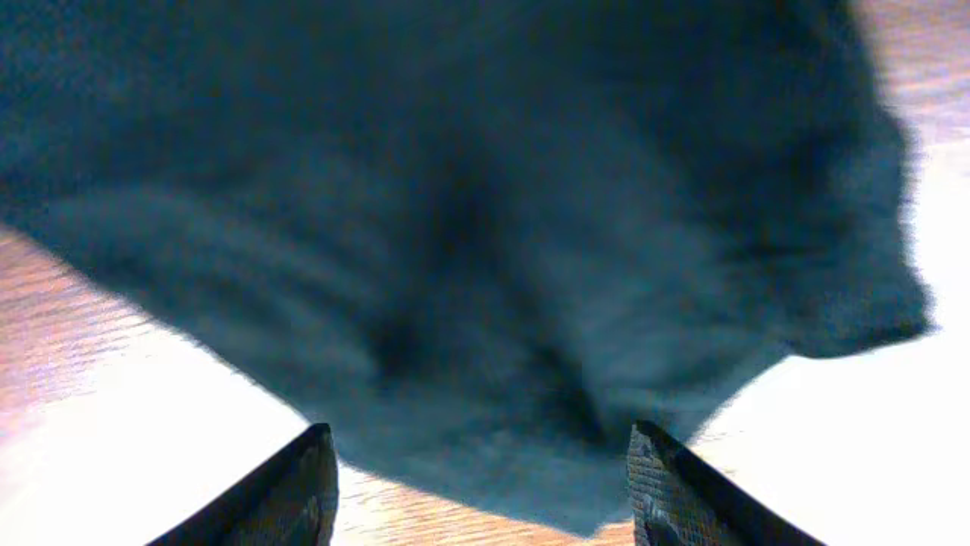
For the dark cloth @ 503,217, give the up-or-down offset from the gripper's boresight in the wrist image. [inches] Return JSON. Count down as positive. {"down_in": -1.5}
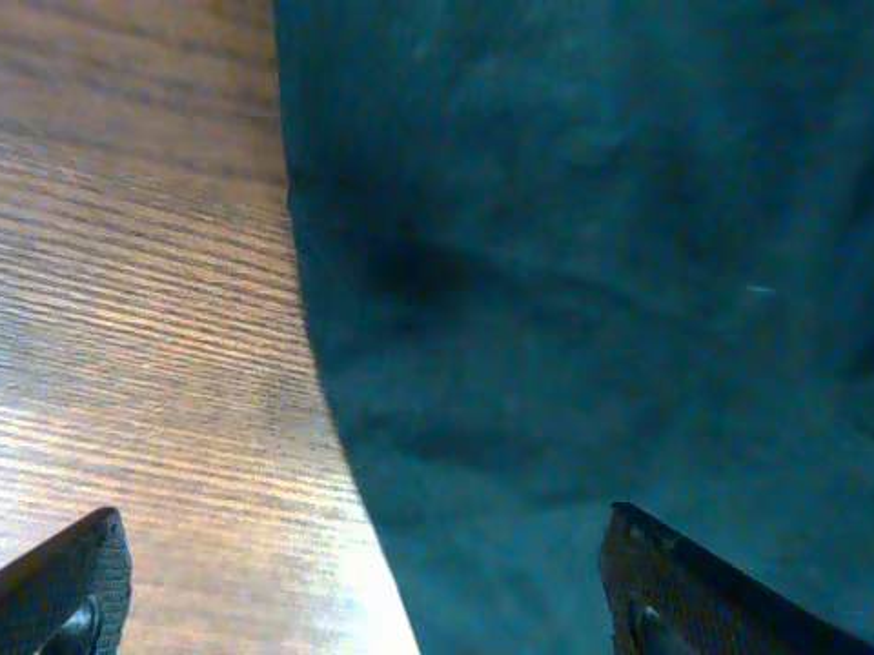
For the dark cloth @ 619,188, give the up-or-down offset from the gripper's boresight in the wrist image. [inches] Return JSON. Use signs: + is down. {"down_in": -1.7}
